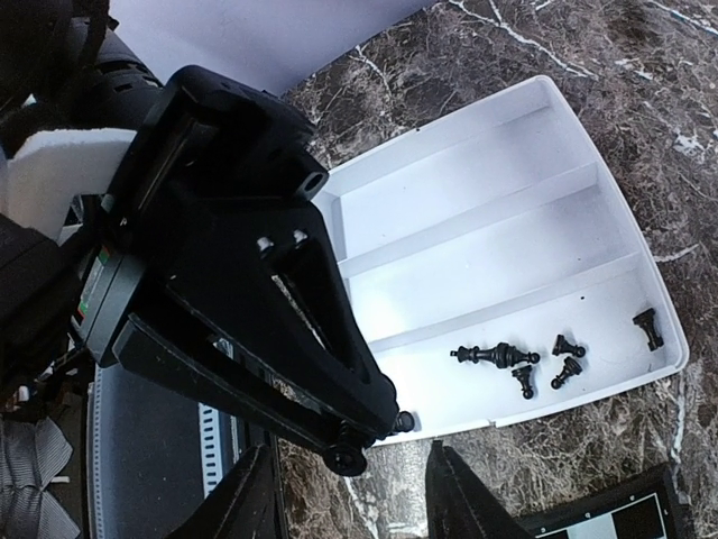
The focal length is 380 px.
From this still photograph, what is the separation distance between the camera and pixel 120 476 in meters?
0.493

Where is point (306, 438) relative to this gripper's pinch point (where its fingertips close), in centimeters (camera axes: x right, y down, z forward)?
(-1.2, -0.5, 0.7)

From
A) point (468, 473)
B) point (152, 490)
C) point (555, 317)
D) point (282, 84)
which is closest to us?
point (468, 473)

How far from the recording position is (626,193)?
25.4 centimetres

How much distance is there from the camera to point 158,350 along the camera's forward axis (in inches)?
3.70

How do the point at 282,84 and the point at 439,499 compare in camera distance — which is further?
the point at 282,84

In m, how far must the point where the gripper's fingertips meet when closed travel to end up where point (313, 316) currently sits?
0.049

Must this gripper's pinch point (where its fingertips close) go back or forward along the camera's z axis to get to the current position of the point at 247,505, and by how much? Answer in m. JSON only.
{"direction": "back", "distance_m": 0.021}

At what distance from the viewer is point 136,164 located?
0.083 metres

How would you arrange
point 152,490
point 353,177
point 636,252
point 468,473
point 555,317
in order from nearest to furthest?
point 468,473 < point 636,252 < point 555,317 < point 353,177 < point 152,490

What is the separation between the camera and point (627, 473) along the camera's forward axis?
18.9 cm

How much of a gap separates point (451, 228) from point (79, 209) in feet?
0.912

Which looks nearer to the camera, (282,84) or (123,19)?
(123,19)

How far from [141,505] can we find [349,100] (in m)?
0.656

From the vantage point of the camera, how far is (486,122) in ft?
1.105

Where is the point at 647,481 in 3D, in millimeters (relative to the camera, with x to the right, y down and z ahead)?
(192, 135, 169)

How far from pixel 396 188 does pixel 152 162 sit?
32.0cm

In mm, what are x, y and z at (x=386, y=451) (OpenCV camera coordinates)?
(31, 150, 295)

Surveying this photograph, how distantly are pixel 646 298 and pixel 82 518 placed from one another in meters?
0.946

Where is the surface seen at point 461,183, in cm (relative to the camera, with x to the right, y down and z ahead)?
(10.5, -8.1, 34.3)

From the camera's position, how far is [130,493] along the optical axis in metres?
0.463

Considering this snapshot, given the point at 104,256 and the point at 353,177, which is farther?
the point at 353,177

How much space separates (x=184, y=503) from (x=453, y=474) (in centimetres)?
46.4

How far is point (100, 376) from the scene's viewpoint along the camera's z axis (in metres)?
0.627

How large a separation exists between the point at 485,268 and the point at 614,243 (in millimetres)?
109

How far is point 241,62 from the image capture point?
1.913ft

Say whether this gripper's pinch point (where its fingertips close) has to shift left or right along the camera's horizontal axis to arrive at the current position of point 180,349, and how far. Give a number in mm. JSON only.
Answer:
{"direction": "left", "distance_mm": 45}
